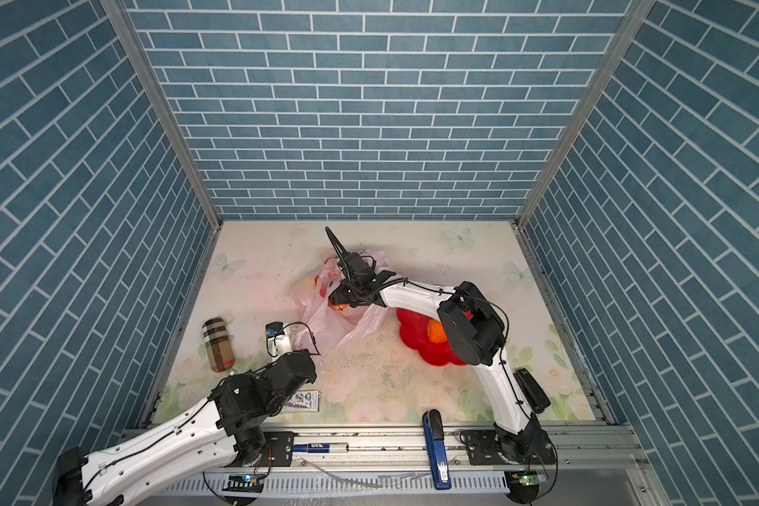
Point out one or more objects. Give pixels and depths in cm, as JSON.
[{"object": "blue black stapler", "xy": [433, 415], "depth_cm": 75.8}]
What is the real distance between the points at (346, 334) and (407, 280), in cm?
23.9
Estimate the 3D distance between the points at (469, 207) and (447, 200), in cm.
8.9
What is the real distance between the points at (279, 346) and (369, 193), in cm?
67.4
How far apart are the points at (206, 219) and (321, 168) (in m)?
0.50
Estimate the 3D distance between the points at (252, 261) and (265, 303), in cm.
19.0
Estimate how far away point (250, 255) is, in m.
1.13
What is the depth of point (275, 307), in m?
1.00
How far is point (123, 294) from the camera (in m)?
0.78
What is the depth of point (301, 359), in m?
0.60
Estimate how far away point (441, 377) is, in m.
0.86
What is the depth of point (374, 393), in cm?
83.9
